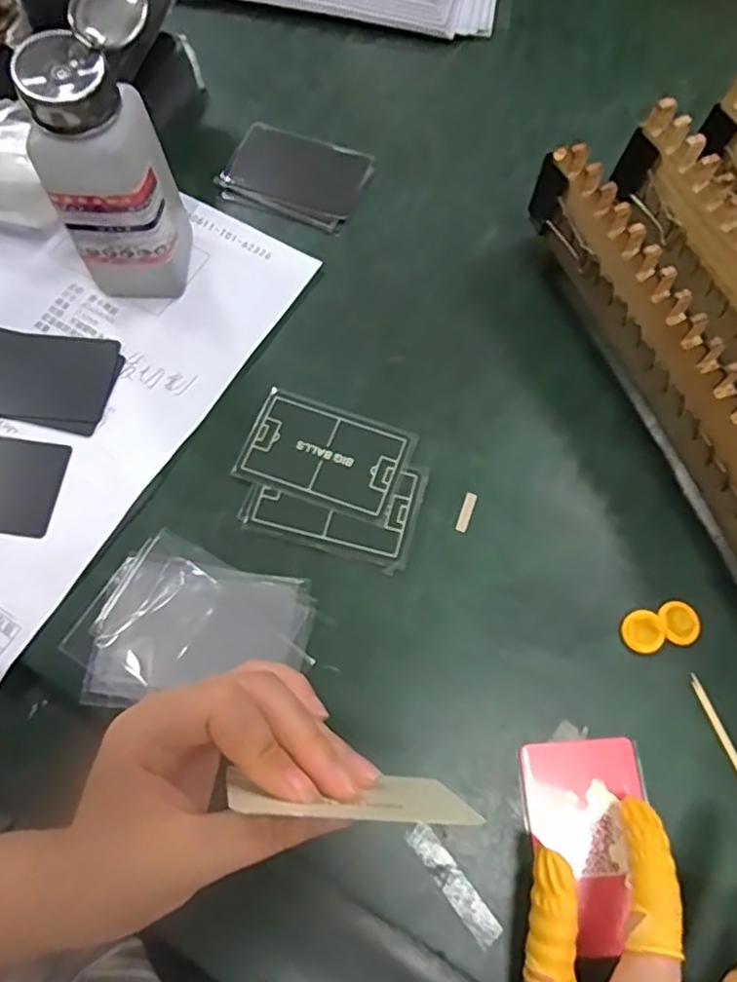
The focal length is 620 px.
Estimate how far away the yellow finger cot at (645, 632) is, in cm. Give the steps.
Edges: (619, 633), (665, 633)
True size ~ 2.3 cm
Apparent size = 665 - 619 = 46 px
Depth = focal length * true size / apparent size = 620 * 2.3 / 46 = 31.0 cm
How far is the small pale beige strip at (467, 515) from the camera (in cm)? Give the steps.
Edges: (472, 493), (459, 532)
True size ~ 2.3 cm
Apparent size = sqrt((472 - 459)**2 + (532 - 493)**2) = 41 px
Depth = focal length * true size / apparent size = 620 * 2.3 / 41 = 34.8 cm
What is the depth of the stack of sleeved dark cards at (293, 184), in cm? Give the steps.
Edges: (230, 156), (359, 199)
True size ~ 9.0 cm
Apparent size = sqrt((359 - 230)**2 + (199 - 156)**2) = 136 px
Depth = focal length * true size / apparent size = 620 * 9.0 / 136 = 41.0 cm
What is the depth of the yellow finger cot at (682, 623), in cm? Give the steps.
Edges: (679, 600), (679, 647)
True size ~ 2.3 cm
Apparent size = 647 - 600 = 47 px
Depth = focal length * true size / apparent size = 620 * 2.3 / 47 = 30.3 cm
